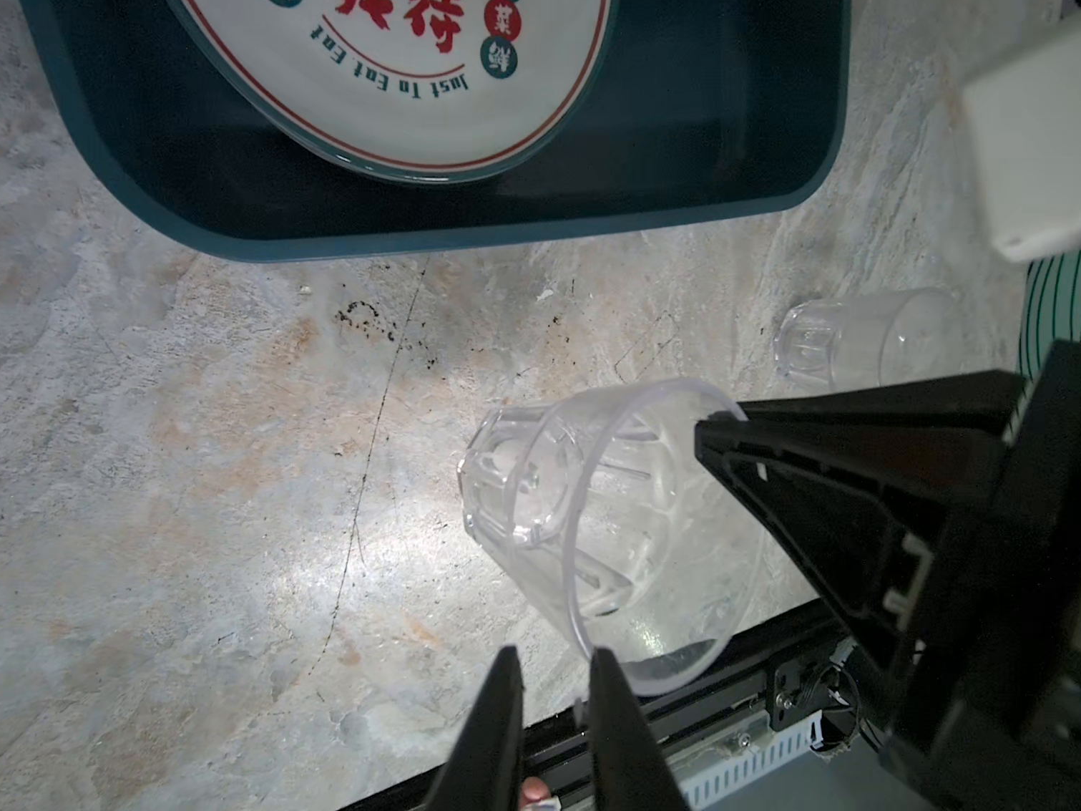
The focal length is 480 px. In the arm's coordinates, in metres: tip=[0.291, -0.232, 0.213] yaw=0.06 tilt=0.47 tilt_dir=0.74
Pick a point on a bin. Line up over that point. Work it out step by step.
Bin: at (398, 239)
Where the gripper would land: (416, 426)
Gap right in the image ~ -0.012 m
Gap up in the image ~ 0.090 m
Image right, in the arm's axes = (cos(yaw), sin(yaw)) = (cos(0.06), sin(0.06)) = (0.998, 0.060)
Image up, in the arm's axes = (-sin(yaw), cos(yaw)) = (-0.060, 0.998)
Move = gap right * image right + gap up * image up = -0.012 * (0.998, 0.060) + 0.090 * (-0.060, 0.998) = (-0.017, 0.089) m
New position = tip + move = (0.291, -0.232) + (-0.017, 0.089) = (0.274, -0.143) m
Length of the move = sqrt((-0.017)**2 + 0.089**2) = 0.091 m
Lined up before moving (within 0.02 m)? 0.091 >= 0.02, so no
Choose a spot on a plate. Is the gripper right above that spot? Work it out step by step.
Plate: at (398, 64)
Where the gripper would land: (416, 426)
Gap right in the image ~ -0.004 m
Gap up in the image ~ 0.168 m
Image right, in the arm's axes = (cos(yaw), sin(yaw)) = (cos(0.06), sin(0.06)) = (0.998, 0.060)
Image up, in the arm's axes = (-sin(yaw), cos(yaw)) = (-0.060, 0.998)
Move = gap right * image right + gap up * image up = -0.004 * (0.998, 0.060) + 0.168 * (-0.060, 0.998) = (-0.014, 0.167) m
New position = tip + move = (0.291, -0.232) + (-0.014, 0.167) = (0.277, -0.065) m
Length of the move = sqrt((-0.014)**2 + 0.167**2) = 0.168 m
Lined up (within 0.02 m)? 0.168 >= 0.02, so no
